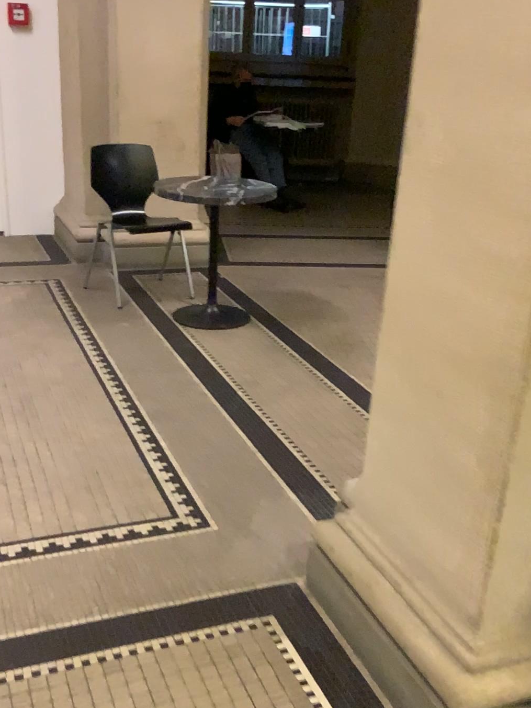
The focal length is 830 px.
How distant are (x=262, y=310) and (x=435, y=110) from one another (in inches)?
119

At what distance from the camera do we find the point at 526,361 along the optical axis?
1.62 metres

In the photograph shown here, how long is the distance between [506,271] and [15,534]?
1675 mm

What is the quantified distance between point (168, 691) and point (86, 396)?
5.82ft

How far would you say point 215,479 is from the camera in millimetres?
2906

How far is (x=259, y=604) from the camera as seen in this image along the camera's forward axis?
225 cm

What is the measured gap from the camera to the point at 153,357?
397 cm

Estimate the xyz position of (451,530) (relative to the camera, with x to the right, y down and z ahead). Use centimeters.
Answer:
(41, 39, 183)

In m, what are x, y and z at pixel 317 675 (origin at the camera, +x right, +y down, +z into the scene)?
(0.13, 0.78, 2.00)

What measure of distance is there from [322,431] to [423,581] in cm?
139

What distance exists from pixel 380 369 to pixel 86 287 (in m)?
3.27

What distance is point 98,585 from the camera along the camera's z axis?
7.50 feet

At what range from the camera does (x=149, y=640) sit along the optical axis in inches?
82.4

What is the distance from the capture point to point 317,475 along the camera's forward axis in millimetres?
2981

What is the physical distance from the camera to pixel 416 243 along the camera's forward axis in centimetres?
184

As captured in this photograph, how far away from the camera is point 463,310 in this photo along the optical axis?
1.73 metres

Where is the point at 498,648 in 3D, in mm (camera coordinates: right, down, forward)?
(495, 625, 1763)
